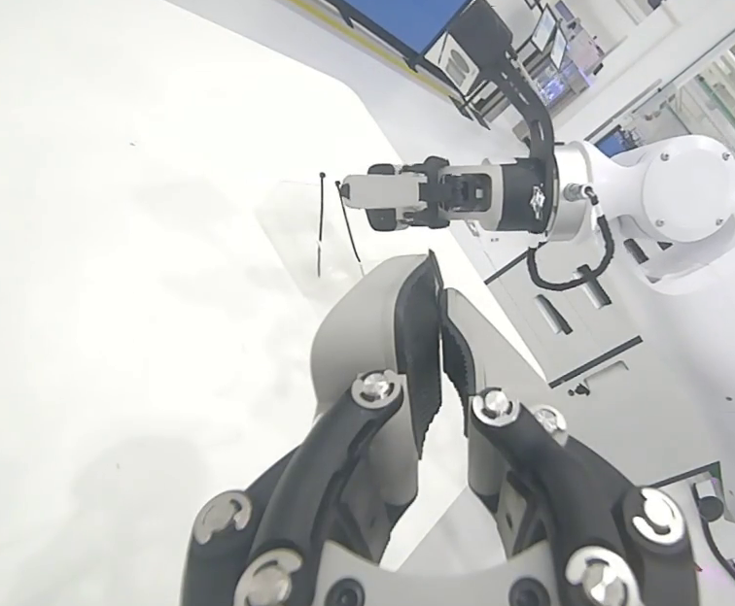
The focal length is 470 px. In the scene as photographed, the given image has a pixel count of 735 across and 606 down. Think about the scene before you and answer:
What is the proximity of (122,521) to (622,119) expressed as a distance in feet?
13.66

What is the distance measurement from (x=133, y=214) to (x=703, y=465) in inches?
44.28

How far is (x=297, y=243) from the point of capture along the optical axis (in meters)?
0.42

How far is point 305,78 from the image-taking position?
60.9 cm

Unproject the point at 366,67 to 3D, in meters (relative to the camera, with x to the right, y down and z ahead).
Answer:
(-0.002, -1.365, 2.526)

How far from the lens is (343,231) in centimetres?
48.0

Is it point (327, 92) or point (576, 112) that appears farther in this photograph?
point (576, 112)

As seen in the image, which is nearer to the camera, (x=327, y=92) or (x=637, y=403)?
(x=327, y=92)

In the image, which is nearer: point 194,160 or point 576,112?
point 194,160

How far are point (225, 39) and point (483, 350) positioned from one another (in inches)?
22.02

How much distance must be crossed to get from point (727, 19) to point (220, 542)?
4127mm

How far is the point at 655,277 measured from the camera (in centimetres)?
30.4

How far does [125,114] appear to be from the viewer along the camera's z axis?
369mm

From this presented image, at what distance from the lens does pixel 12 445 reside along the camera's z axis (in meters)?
0.22

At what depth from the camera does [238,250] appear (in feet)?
1.20

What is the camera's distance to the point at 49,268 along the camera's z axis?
10.64 inches

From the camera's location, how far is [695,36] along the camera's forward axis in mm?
2801

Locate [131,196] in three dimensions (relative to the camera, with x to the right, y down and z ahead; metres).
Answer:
(-0.161, -0.074, 0.330)

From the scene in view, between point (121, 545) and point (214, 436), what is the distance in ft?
0.22

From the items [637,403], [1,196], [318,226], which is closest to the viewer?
[1,196]

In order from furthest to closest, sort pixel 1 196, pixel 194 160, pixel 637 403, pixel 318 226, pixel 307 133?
pixel 637 403
pixel 307 133
pixel 318 226
pixel 194 160
pixel 1 196

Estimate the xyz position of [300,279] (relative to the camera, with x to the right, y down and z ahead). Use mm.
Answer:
(-56, -21, 395)

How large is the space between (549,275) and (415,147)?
5.168 feet
